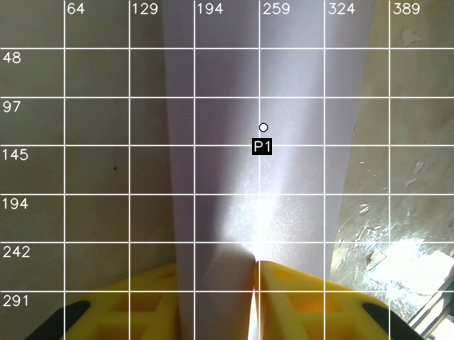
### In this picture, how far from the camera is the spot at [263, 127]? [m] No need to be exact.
roughly 0.08 m

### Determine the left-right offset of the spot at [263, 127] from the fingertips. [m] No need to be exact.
right: 0.01 m

